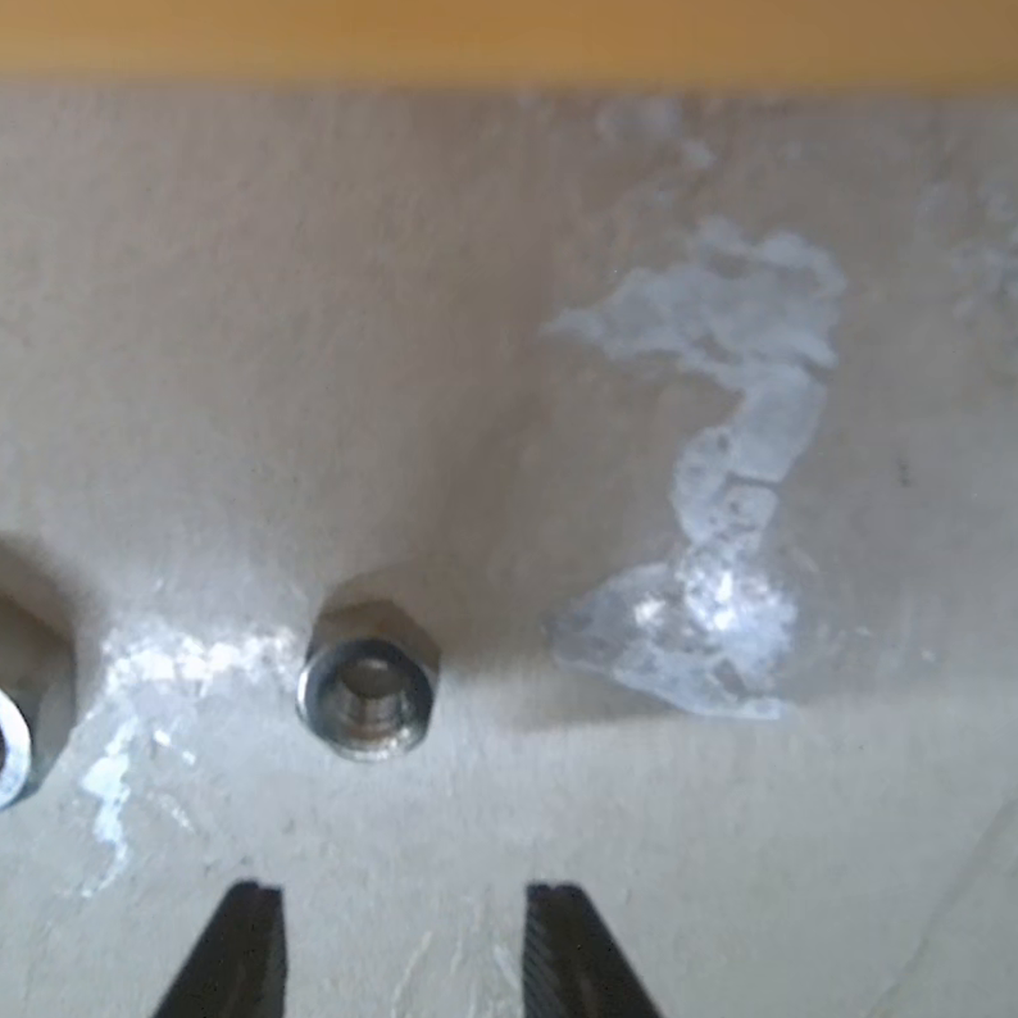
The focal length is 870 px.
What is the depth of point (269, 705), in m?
0.121
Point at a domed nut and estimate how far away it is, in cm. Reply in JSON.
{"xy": [371, 668], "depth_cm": 11.3}
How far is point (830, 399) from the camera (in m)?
0.103
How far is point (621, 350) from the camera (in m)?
0.102
